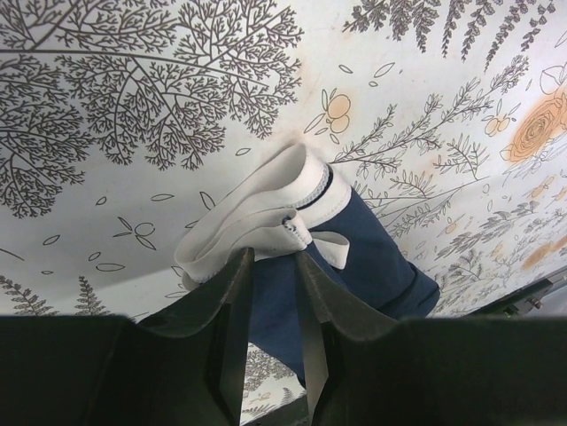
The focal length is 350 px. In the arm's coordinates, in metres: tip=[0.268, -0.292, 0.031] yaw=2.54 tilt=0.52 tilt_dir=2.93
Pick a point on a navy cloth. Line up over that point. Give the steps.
Navy cloth: pixel (376, 274)
Where the gripper would land: (273, 258)
Offset right in the image ≈ 0.063 m
Offset up in the image ≈ -0.039 m
Image right, in the arm's axes = (cos(yaw), sin(yaw)) = (cos(2.54), sin(2.54)) = (-0.824, 0.566)
Image up, in the arm's axes = (-sin(yaw), cos(yaw)) = (-0.566, -0.824)
Move = offset right × image right + offset up × image up = 0.063 × (-0.824, 0.566) + (-0.039) × (-0.566, -0.824) = (-0.030, 0.068) m
Goal = tip + move = (0.268, -0.292) + (-0.030, 0.068) = (0.238, -0.224) m
Length of the move = √((-0.030)² + 0.068²) = 0.074 m
Lined up before moving (within 0.02 m)? 0.074 ≥ 0.02, so no
